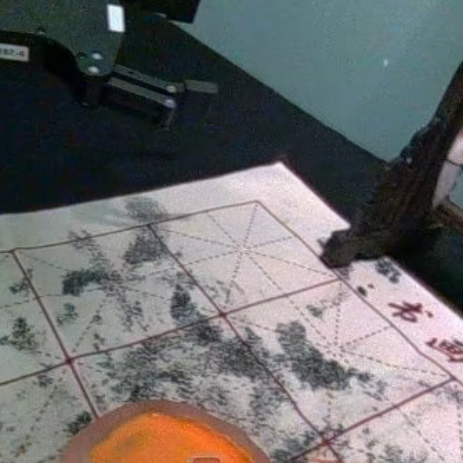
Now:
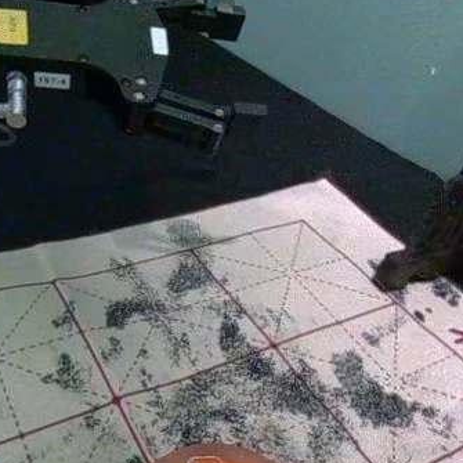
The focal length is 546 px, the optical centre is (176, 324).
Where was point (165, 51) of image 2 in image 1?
[120, 28]
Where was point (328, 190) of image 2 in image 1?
[282, 173]
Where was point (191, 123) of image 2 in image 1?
[144, 98]
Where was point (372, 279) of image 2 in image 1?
[320, 257]
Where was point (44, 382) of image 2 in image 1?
[0, 343]
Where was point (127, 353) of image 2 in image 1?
[82, 318]
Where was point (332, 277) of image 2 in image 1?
[282, 253]
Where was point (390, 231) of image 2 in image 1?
[338, 212]
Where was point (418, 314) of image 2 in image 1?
[360, 289]
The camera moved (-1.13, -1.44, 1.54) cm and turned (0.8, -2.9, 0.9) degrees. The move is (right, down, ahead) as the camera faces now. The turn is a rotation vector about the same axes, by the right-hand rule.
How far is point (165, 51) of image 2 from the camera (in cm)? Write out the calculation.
Same point in image 1: (120, 28)
Lens distortion: small
Without the rotation = (120, 28) rotated by (-0.8, 2.9, -0.9) degrees = (144, 40)
Parallax in x = 144 - 165 = -21 px
Pixels from centre = 144 - 176 = -32 px
Depth = (focal length * move right - pixels from centre * move ahead) / parallax = (546 * (-1.13) - (-32) * 1.54) / (-21) = (-616.98 - (-49.28)) / (-21) = -567.7 / (-21) = 27.0 cm
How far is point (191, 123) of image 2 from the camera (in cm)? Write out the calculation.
Same point in image 1: (144, 98)
Lens distortion: small
Without the rotation = (144, 98) rotated by (-0.8, 2.9, -0.9) degrees = (168, 108)
Parallax in x = 168 - 191 = -23 px
Pixels from centre = 168 - 176 = -8 px
Depth = (focal length * move right - pixels from centre * move ahead) / parallax = (546 * (-1.13) - (-8) * 1.54) / (-23) = (-616.98 - (-12.32)) / (-23) = -604.66 / (-23) = 26.3 cm
